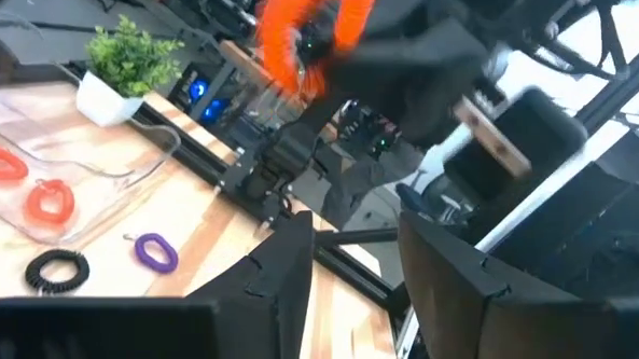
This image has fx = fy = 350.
The in-plane displacement between the gripper axis and the purple keychain at pixel column 163, row 267 amounts to 20.8 centimetres to the left and 20.0 centimetres down.
Counting only the direction the gripper points, the purple keychain at pixel column 163, row 267 is ahead of the jaw tips by 25.5 centimetres.
The black spring keychain at pixel column 40, row 284 lies to the gripper's left.
Along where the gripper points, the separation between its tips and the black spring keychain at pixel column 40, row 284 is 15.9 centimetres.
